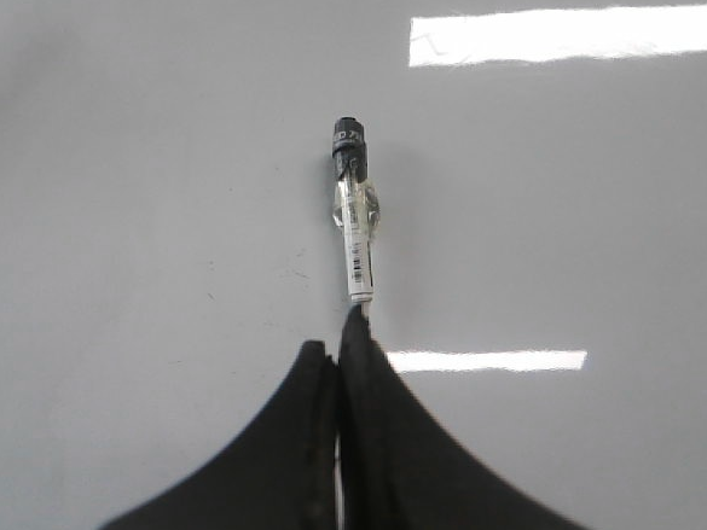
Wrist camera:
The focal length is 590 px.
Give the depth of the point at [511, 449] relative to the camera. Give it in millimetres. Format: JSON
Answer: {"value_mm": 352}
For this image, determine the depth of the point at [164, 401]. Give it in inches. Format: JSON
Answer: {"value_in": 14.0}
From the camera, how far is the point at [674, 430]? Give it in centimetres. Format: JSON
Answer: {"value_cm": 35.6}
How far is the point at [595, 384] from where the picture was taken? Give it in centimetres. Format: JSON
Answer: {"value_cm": 36.1}
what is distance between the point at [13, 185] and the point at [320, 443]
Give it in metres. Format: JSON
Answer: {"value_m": 0.380}
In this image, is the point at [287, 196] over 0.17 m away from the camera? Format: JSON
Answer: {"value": true}
